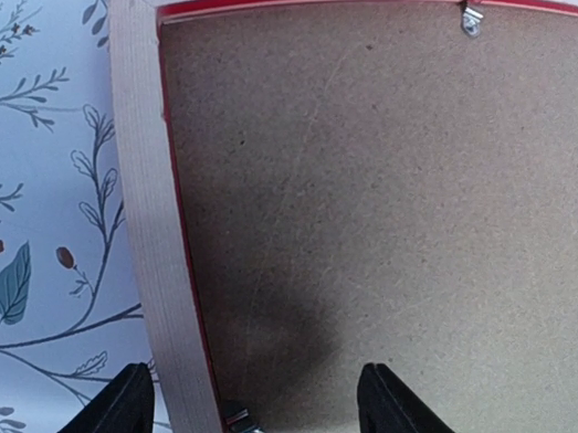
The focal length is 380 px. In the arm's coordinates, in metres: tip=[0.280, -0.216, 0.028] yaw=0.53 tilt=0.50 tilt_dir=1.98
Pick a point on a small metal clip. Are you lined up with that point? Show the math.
Small metal clip: pixel (473, 17)
Where the gripper would land: (252, 355)
Error right in the picture: about 0.088 m
Error up in the picture: about 0.123 m
Picture right, in the arm's axes = (cos(yaw), sin(yaw)) = (cos(0.53), sin(0.53)) = (0.863, 0.506)
Picture up, in the arm's axes = (-sin(yaw), cos(yaw)) = (-0.506, 0.863)
Move = error right * picture right + error up * picture up = 0.088 * (0.863, 0.506) + 0.123 * (-0.506, 0.863) = (0.014, 0.151) m
Target = tip + move = (0.280, -0.216) + (0.014, 0.151) = (0.294, -0.065) m
Length of the move = sqrt(0.014^2 + 0.151^2) = 0.152 m
Lined up (within 0.02 m)? 0.152 >= 0.02, so no
